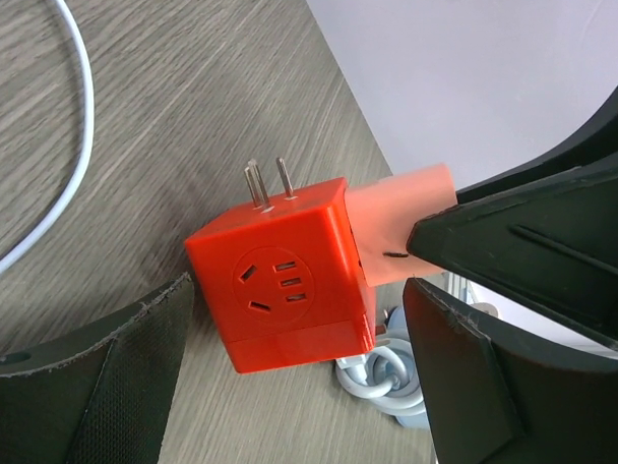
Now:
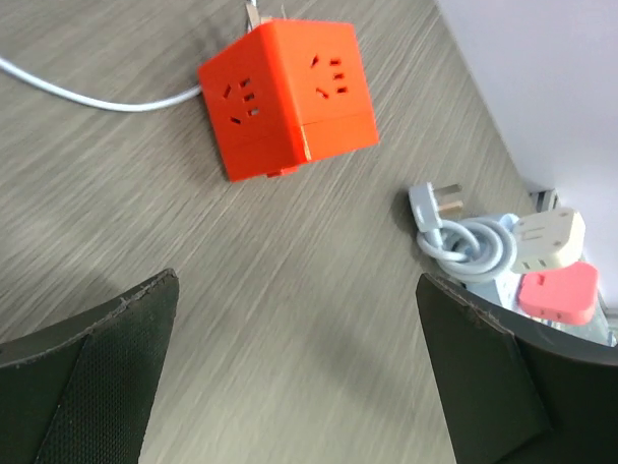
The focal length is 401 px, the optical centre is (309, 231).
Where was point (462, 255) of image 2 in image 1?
[389, 385]
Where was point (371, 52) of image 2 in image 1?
[269, 144]
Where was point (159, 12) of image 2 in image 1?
out of view
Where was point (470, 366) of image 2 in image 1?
on the gripper
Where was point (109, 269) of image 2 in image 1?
out of view
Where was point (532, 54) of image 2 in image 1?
[434, 121]
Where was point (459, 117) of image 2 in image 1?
hidden
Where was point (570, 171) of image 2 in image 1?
hidden
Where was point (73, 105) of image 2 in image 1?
out of view
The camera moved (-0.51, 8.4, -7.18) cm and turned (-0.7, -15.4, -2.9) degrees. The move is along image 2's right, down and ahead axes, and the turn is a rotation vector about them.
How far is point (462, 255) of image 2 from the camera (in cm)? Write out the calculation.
In image 1: (389, 385)
Lens distortion: small
With the camera's turn undone = (389, 385) rotated by (0.7, 15.4, 2.9) degrees = (501, 401)
Parallax in y = 401 − 255 = 146 px
Pixels from centre = 401 − 231 = 170 px
Depth = (focal length × move down − pixels from centre × move ahead) ÷ parallax = (401 × 8.4 − 170 × (-7.18)) ÷ 146 = (3368.4 − (-1220.6)) ÷ 146 = 4589 ÷ 146 = 31.4 cm
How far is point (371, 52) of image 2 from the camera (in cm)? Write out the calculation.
In image 1: (269, 144)
Lens distortion: small
With the camera's turn undone = (269, 144) rotated by (0.7, 15.4, 2.9) degrees = (382, 139)
Parallax in y = 139 − 52 = 87 px
Pixels from centre = 139 − 231 = -92 px
Depth = (focal length × move down − pixels from centre × move ahead) ÷ parallax = (401 × 8.4 − (-92) × (-7.18)) ÷ 87 = (3368.4 − 660.56) ÷ 87 = 2707.84 ÷ 87 = 31.1 cm
